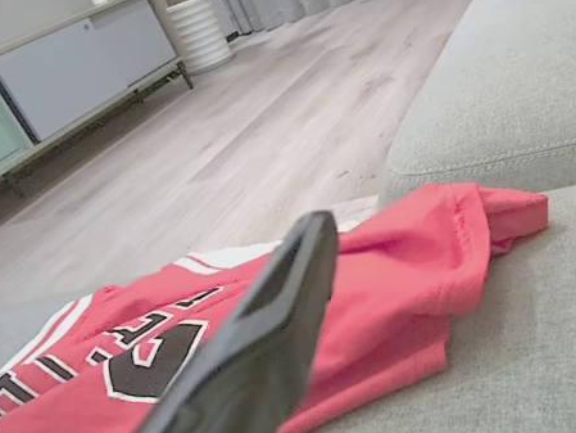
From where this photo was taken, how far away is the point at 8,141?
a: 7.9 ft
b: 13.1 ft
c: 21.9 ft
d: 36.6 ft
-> a
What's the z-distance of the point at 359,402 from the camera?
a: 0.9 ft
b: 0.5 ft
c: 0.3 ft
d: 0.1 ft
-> a
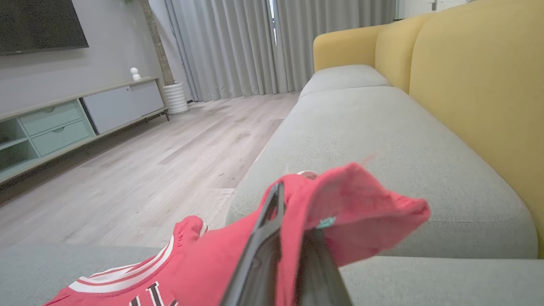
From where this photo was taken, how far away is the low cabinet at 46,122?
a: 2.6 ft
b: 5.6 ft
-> b
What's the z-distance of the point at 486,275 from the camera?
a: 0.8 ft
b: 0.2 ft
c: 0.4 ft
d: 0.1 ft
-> a
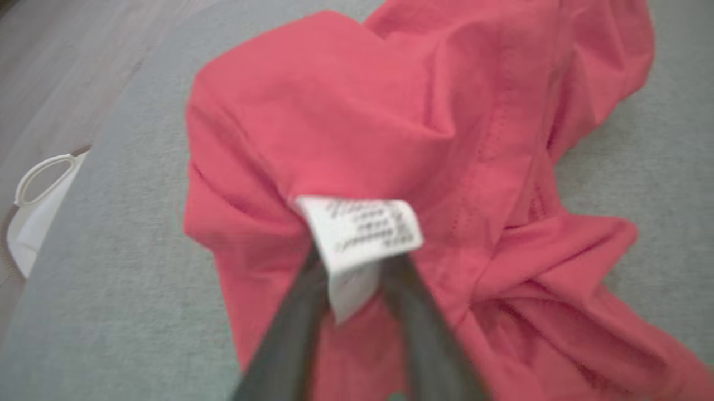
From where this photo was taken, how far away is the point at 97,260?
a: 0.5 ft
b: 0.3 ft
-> a
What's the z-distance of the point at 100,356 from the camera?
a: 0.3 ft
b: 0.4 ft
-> b
